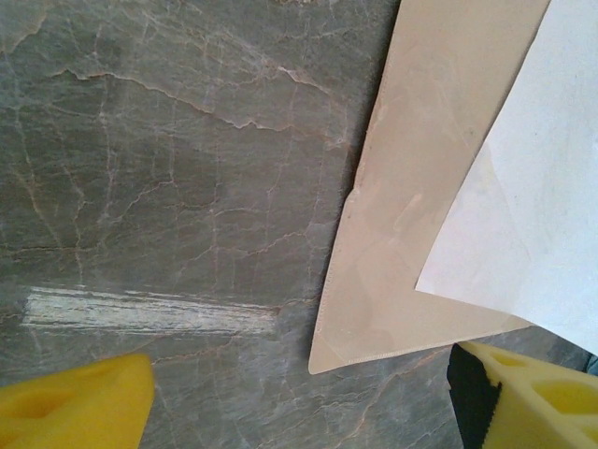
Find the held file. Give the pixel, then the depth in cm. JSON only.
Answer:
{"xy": [411, 206], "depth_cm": 18.9}

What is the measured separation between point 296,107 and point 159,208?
62 millimetres

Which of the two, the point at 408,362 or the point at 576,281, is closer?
the point at 408,362

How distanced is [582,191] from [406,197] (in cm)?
19.1

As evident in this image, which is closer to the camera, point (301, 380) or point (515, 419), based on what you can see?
point (515, 419)

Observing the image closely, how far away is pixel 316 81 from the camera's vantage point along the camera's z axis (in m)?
0.14

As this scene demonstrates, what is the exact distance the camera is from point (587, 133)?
0.833 feet

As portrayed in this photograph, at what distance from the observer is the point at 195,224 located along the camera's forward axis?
0.13 metres

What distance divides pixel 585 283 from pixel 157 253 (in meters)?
0.39

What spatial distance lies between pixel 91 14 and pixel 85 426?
0.10m

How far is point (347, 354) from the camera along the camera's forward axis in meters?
0.20

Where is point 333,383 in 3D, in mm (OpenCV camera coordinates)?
(22, 89, 206)

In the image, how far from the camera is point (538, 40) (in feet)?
0.64

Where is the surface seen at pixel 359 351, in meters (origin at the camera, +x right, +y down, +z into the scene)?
(0.036, 0.070, 0.204)

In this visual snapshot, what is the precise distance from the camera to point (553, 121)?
0.23m

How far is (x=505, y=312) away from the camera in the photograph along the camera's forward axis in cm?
28.1

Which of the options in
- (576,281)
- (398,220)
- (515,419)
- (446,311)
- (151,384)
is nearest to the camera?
(515,419)

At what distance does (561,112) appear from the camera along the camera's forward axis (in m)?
0.23
